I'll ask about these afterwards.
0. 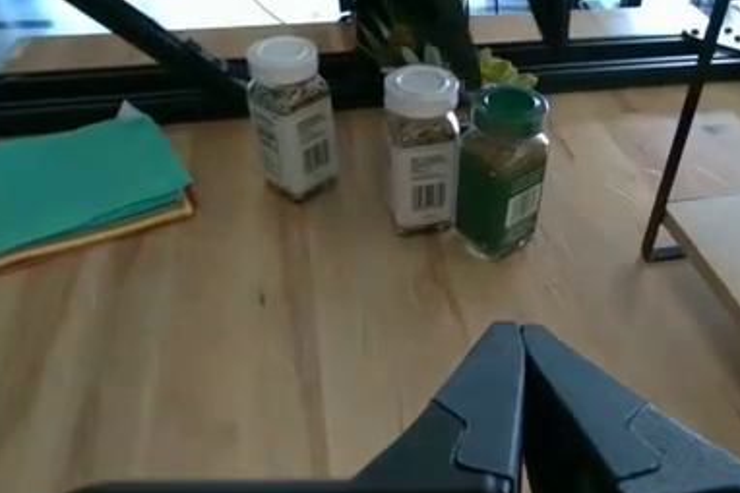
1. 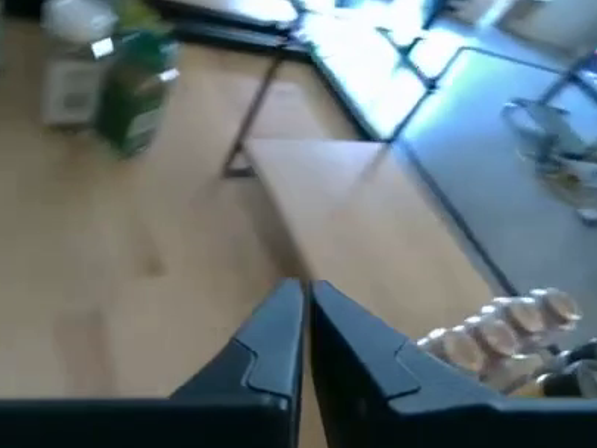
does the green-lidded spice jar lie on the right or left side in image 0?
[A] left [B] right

B

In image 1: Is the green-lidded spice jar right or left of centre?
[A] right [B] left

B

